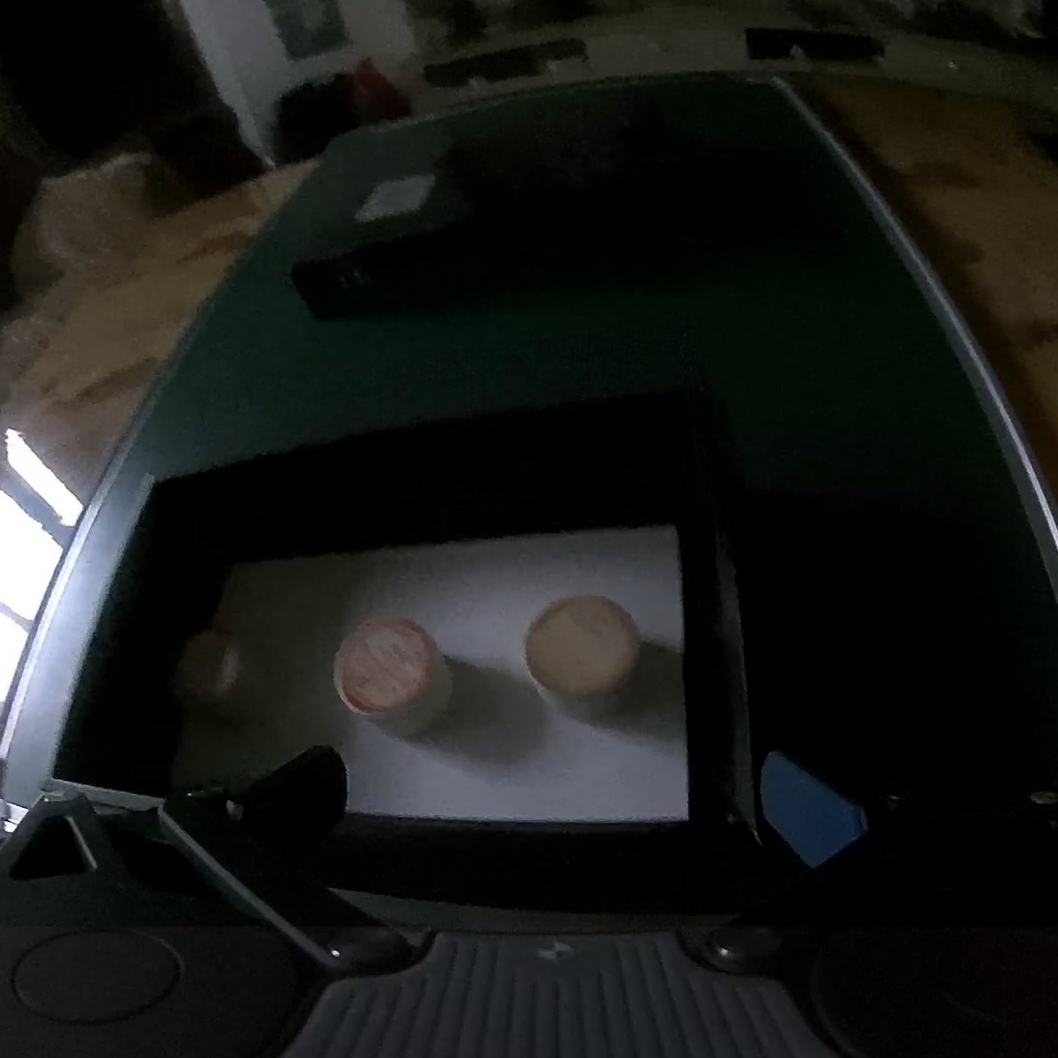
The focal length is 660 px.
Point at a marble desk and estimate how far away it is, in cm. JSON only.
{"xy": [1027, 282], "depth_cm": 34.5}
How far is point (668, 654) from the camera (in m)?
0.244
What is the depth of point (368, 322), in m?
0.403
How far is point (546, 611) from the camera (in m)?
0.233
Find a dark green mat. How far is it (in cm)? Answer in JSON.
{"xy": [825, 299], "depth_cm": 33.8}
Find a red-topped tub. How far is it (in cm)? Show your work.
Position in the image: (389, 673)
Edges: (352, 711), (434, 641)
Span in the image = √((434 − 352)² + (711 − 641)²) = 108 px
Real span ≈ 4.0 cm
Depth = focal length × real span ÷ span in the image = 660 × 4.0 ÷ 108 = 24.4 cm
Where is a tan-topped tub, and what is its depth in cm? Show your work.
Position in the image: (583, 651)
Edges: (546, 693), (627, 611)
Span in the image = √((627 − 546)² + (693 − 611)²) = 115 px
Real span ≈ 4.0 cm
Depth = focal length × real span ÷ span in the image = 660 × 4.0 ÷ 115 = 23.0 cm
